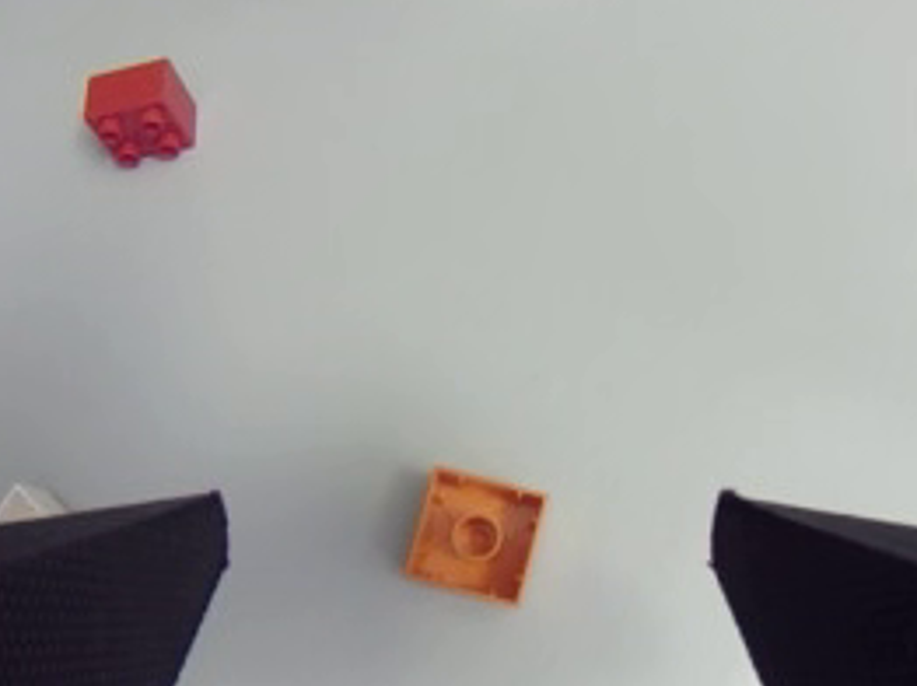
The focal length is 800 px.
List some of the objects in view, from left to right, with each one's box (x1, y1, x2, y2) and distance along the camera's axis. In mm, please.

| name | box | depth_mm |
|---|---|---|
| red toy block | [84, 60, 196, 168] | 244 |
| orange toy block | [406, 469, 546, 606] | 214 |

